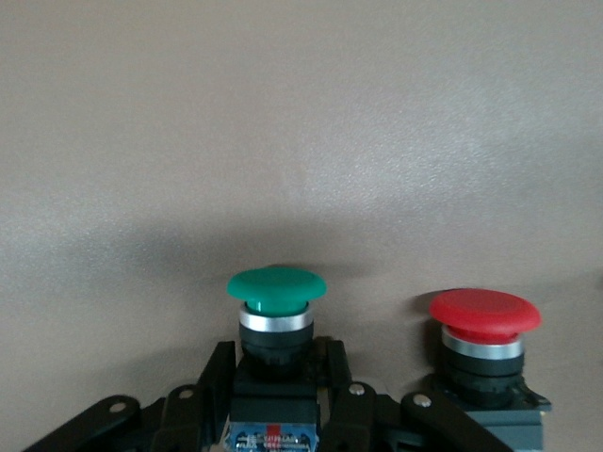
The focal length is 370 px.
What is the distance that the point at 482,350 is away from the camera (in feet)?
0.432

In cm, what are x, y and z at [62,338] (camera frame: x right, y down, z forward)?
(-11.2, 5.1, 16.7)

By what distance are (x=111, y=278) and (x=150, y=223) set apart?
0.031 metres

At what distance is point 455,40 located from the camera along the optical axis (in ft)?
0.500

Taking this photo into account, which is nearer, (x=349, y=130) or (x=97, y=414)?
(x=97, y=414)

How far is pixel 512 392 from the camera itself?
0.135 m

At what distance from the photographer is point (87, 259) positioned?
0.541 ft

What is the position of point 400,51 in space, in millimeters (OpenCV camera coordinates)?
(41, -75, 154)

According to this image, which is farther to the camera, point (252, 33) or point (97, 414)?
point (252, 33)

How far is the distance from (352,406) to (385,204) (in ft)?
0.273

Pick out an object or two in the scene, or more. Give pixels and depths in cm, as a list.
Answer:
- red-capped button (486, 315): 13.2 cm

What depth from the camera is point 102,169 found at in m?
0.163

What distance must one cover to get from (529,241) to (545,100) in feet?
0.197

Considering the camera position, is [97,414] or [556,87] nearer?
[97,414]

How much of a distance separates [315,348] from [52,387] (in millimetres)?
125

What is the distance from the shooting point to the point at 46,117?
0.533 feet

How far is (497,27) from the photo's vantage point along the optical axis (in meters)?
0.151

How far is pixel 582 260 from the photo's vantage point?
0.155m
